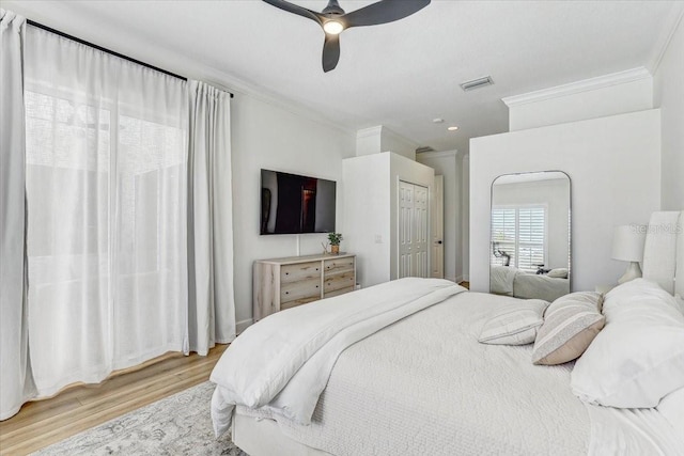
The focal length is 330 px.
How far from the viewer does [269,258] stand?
404 cm

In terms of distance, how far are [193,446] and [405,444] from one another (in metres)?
1.30

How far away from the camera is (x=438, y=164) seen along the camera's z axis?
279 inches

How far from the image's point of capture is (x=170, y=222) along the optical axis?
3.02 meters

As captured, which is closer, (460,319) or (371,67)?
(460,319)

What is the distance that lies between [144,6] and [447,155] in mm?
5774

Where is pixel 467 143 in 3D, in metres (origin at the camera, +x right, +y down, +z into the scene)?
(2.30, -1.54, 6.12)

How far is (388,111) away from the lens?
4496 mm

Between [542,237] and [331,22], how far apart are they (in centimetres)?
299

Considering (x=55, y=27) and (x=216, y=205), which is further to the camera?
(x=216, y=205)

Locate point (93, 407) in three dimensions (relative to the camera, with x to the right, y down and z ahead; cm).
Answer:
(-167, 121, 225)

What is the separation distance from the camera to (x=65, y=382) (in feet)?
7.94

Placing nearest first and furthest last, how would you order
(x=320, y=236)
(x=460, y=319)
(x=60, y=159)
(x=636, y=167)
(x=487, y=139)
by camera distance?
(x=460, y=319) < (x=60, y=159) < (x=636, y=167) < (x=487, y=139) < (x=320, y=236)

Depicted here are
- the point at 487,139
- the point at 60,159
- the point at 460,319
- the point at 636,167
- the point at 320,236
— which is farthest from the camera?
the point at 320,236

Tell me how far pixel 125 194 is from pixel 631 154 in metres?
4.54

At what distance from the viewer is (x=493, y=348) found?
1.54 m

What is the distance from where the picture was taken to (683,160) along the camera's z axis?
7.90 feet

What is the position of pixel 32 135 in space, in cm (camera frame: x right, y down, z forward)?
(-209, -63, 226)

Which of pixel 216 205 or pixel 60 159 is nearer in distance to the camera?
pixel 60 159

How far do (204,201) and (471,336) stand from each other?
260 cm

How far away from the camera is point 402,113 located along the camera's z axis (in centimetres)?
457

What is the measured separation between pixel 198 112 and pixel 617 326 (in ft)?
11.3

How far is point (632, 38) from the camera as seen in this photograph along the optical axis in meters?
2.74
